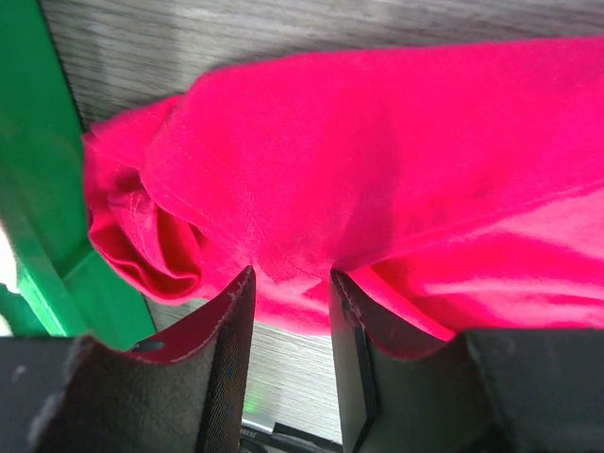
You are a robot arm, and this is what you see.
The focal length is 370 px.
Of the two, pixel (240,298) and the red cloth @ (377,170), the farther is the red cloth @ (377,170).
